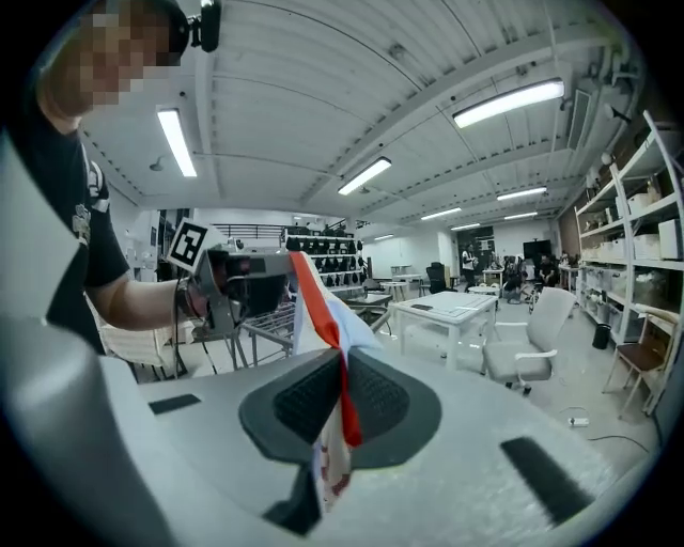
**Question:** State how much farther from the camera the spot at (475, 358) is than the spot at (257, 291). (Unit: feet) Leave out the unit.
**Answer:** 3.9

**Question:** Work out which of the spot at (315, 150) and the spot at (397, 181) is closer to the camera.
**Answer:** spot at (315, 150)

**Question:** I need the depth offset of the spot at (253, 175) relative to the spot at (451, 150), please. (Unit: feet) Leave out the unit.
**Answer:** 1.7

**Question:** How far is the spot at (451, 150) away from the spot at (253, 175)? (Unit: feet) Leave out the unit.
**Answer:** 11.4

